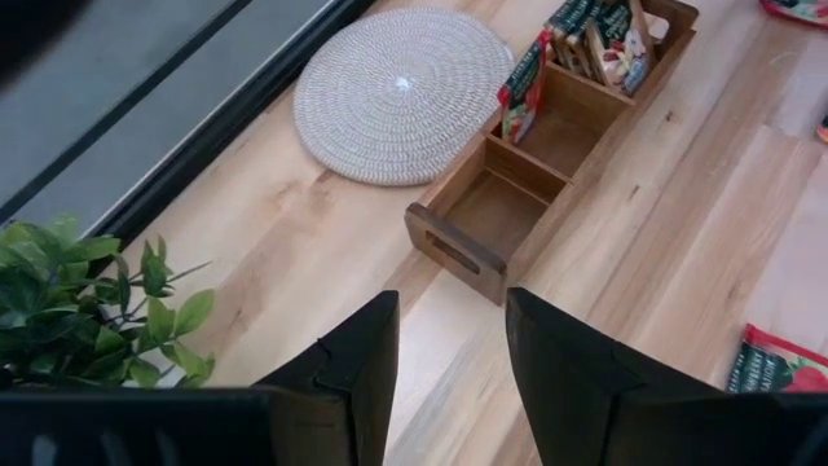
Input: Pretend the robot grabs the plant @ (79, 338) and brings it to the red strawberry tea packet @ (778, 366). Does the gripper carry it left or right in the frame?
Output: Right.
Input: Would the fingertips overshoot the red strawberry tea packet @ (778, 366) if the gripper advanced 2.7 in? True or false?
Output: False.
